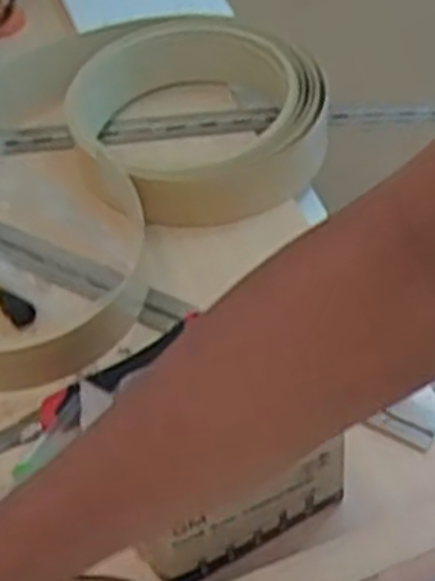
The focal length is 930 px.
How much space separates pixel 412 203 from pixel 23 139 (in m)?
0.611

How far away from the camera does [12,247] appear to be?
0.788 metres

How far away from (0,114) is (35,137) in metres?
0.036

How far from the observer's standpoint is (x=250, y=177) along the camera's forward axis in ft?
2.509

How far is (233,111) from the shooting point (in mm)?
871

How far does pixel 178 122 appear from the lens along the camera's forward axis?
2.867 feet

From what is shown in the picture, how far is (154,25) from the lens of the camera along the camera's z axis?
0.875 meters

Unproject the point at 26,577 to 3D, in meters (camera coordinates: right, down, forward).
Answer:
(-0.083, 0.125, 0.409)

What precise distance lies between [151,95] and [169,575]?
1.589 feet

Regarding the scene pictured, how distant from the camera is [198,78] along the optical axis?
0.889 metres

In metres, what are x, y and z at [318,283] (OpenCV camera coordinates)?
(0.038, -0.002, 0.352)

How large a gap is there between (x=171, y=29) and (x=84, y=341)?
0.332 meters

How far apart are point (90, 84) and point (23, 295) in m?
0.239

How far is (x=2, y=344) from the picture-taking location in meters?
0.721

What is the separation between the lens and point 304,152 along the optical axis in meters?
0.774

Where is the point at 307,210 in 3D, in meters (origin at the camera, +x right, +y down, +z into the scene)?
(0.077, -0.067, 0.796)

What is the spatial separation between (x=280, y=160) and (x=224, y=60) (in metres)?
0.155

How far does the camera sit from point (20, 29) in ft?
3.204
